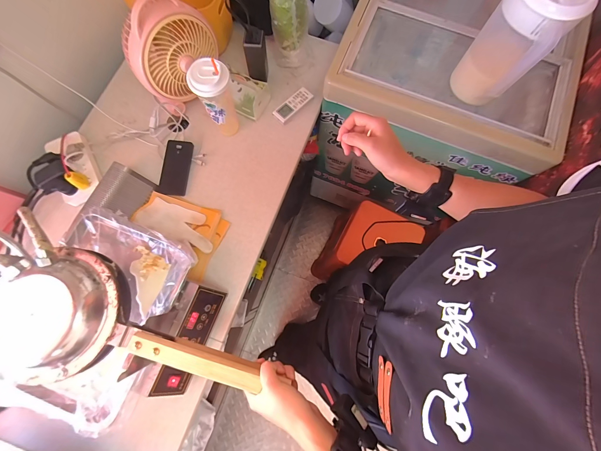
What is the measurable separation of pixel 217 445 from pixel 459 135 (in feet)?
5.151

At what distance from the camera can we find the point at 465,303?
232 millimetres

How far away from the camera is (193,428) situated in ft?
2.698

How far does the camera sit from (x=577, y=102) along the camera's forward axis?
0.646 m

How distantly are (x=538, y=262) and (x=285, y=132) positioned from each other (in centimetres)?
65.7

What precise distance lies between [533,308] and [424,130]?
606 millimetres

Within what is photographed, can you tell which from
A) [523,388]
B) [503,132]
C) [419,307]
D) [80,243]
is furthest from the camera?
[503,132]

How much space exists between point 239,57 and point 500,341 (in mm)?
927

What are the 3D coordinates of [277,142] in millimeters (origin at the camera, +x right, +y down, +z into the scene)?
(-64, -232, 748)

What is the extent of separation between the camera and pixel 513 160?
65.9cm

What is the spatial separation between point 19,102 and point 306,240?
3.823 feet

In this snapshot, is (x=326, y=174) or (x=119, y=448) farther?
(x=326, y=174)

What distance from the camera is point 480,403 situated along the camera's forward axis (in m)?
0.195

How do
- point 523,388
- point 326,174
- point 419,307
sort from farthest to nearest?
point 326,174 > point 419,307 > point 523,388

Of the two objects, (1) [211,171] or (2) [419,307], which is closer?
(2) [419,307]

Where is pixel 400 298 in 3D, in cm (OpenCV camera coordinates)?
(12.8, 9.4, 34.6)

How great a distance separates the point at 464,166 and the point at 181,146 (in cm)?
76.9

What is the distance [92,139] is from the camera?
723 millimetres

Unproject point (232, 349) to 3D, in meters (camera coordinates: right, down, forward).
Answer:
(-0.330, 0.602, 1.302)

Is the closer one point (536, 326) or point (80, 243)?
point (536, 326)

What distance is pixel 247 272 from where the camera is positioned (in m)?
0.660

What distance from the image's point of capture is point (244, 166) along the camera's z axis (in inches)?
28.49

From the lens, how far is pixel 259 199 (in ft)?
2.306
